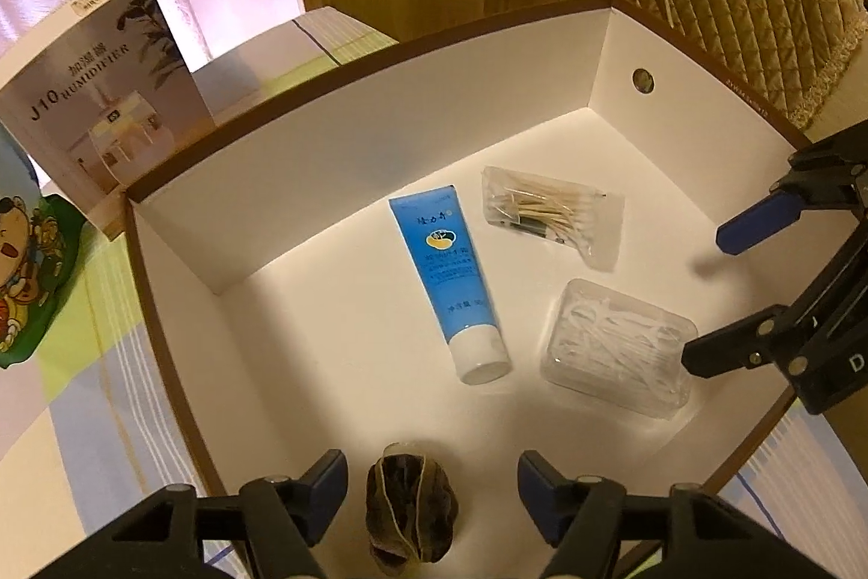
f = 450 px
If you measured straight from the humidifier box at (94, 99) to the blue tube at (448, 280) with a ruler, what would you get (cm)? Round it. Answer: 28 cm.
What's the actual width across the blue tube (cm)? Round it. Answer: 3 cm.
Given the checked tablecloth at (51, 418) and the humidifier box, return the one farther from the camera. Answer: The checked tablecloth.
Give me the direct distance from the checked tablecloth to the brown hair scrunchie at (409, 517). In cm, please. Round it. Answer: 29 cm.
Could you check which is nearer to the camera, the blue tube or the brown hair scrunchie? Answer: The brown hair scrunchie.
